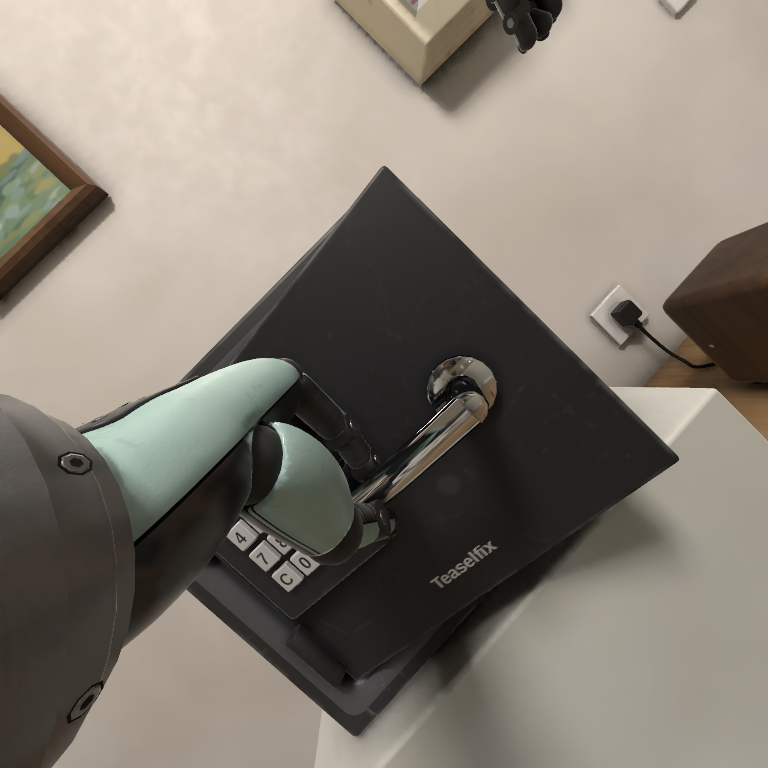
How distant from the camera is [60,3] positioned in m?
0.547

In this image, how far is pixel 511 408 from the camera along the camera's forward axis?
0.608 ft

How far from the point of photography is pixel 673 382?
55.3cm

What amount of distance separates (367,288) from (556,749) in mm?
353

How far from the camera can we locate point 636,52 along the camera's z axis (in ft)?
2.000

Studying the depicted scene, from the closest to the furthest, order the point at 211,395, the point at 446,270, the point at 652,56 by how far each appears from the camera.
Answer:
the point at 211,395 → the point at 446,270 → the point at 652,56

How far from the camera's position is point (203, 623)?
1.844 ft

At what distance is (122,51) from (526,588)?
0.989 metres

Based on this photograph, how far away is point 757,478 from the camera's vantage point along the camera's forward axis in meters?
0.237

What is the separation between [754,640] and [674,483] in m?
0.137

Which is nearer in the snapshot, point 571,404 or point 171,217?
point 571,404

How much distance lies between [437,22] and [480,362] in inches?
26.35

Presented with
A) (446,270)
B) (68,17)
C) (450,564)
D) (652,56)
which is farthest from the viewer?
(652,56)

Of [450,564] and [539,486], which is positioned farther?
[450,564]

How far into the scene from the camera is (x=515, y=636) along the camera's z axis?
0.742 ft

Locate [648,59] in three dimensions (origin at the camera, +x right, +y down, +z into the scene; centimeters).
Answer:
(51.8, -63.5, 61.1)

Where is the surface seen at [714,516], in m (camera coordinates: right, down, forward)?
(0.249, 0.100, 0.235)

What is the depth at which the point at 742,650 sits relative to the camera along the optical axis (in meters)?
0.237

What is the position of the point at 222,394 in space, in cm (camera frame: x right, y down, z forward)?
(-4.3, 0.3, 8.3)

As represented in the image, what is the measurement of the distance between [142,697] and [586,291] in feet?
3.625

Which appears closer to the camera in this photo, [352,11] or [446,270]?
[446,270]

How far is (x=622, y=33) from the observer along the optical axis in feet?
1.995

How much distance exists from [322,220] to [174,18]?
17.31 inches
